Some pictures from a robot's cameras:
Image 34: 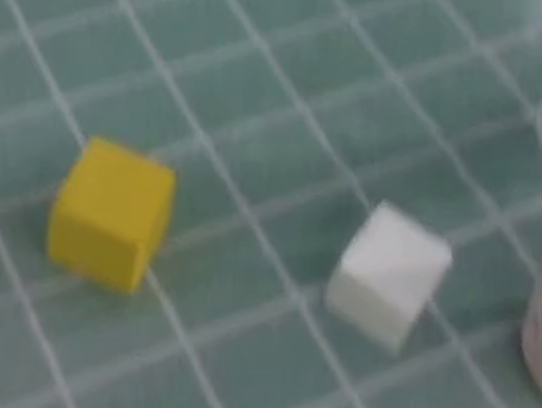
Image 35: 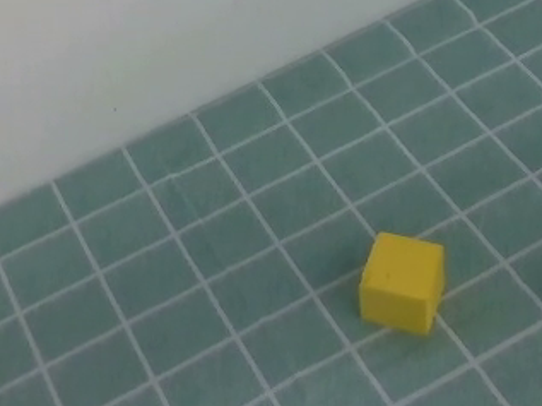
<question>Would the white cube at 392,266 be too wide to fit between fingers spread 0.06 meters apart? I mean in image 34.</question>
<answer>No.</answer>
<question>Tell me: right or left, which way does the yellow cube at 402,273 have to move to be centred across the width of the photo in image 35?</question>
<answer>Left.</answer>
